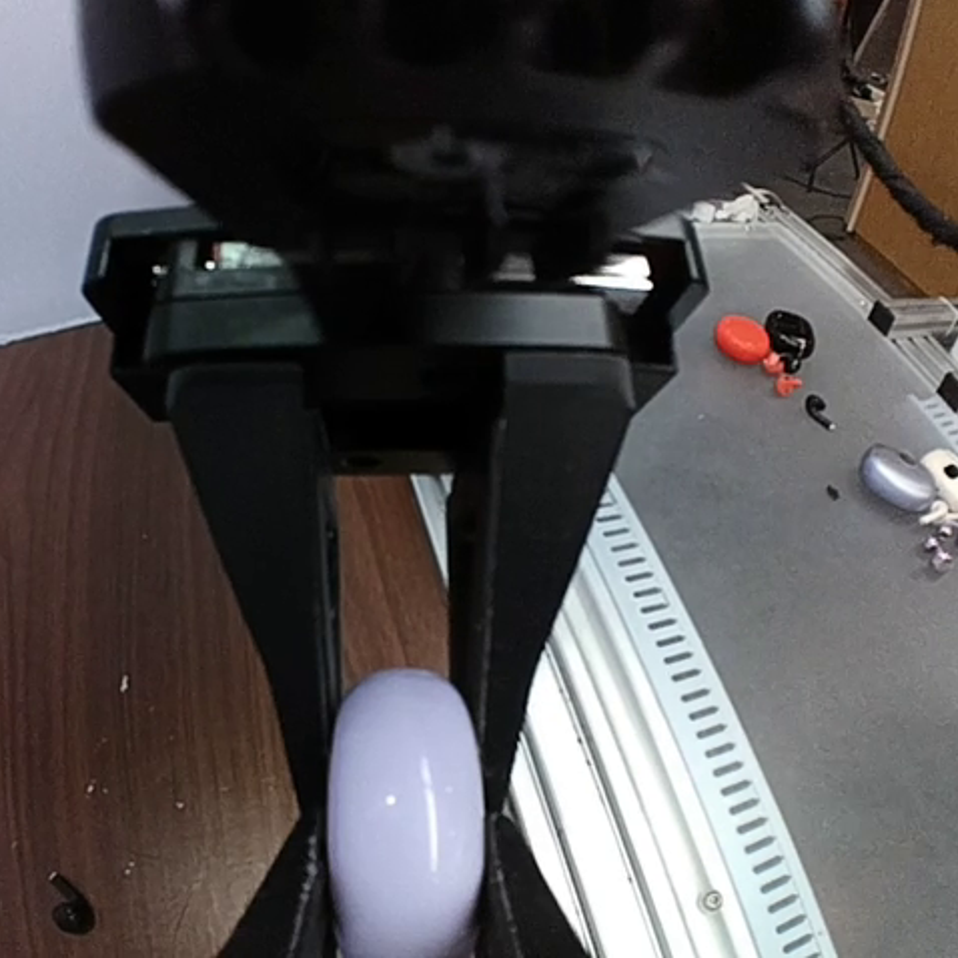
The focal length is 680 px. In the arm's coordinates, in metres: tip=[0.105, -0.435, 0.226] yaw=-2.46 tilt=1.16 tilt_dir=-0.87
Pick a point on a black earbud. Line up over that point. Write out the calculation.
Black earbud: pixel (75, 916)
Spot straight below the gripper: (405, 847)
Error right in the image ≈ -0.158 m
Error up in the image ≈ -0.003 m
Image right, in the arm's axes = (cos(yaw), sin(yaw)) = (cos(-2.46), sin(-2.46)) = (-0.777, -0.630)
Image up, in the arm's axes = (-sin(yaw), cos(yaw)) = (0.630, -0.777)
Move = error right × image right + error up × image up = -0.158 × (-0.777, -0.630) + (-0.003) × (0.630, -0.777) = (0.121, 0.102) m
Target = tip + move = (0.105, -0.435) + (0.121, 0.102) = (0.226, -0.333) m
Length of the move = √(0.121² + 0.102²) = 0.158 m
Lined up before moving (within 0.02 m)? 0.158 ≥ 0.02, so no
